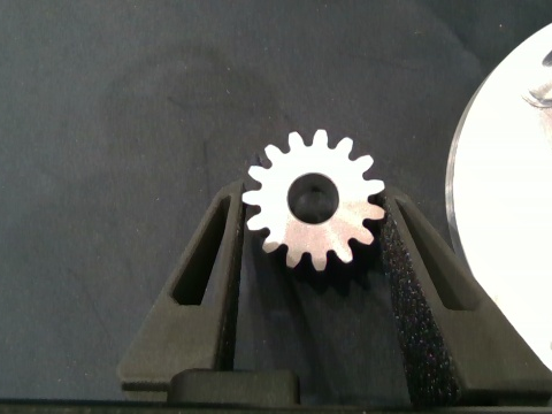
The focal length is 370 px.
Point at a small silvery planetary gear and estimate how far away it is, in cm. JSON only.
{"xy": [313, 174], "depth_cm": 11.3}
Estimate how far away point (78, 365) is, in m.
0.135
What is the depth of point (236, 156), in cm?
14.0
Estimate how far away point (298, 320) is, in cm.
13.2
